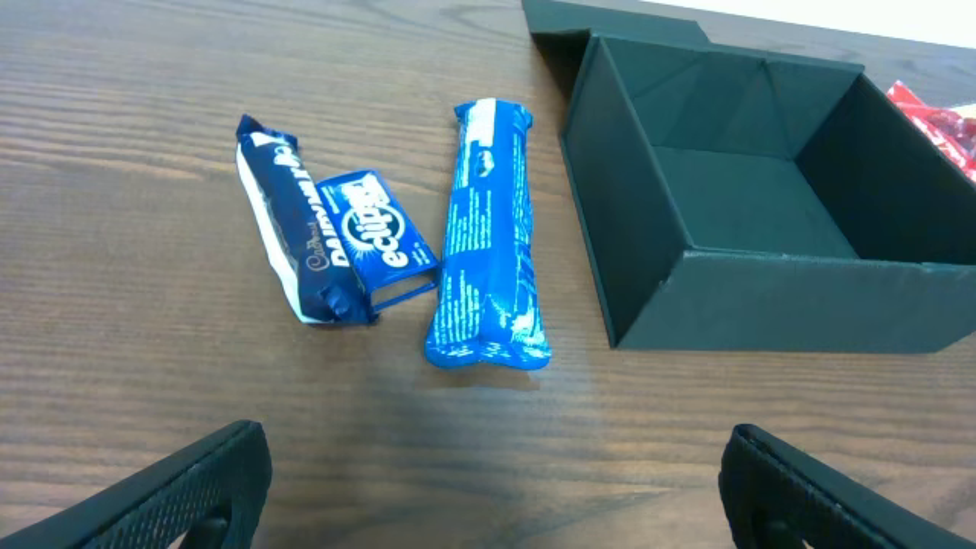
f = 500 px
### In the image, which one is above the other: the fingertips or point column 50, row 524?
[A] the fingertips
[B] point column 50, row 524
[A]

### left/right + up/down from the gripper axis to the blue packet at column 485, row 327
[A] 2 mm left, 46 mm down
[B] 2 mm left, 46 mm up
[A]

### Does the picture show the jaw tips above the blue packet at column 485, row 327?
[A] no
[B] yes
[A]

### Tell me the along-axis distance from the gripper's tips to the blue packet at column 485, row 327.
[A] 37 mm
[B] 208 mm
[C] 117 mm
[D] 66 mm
[C]

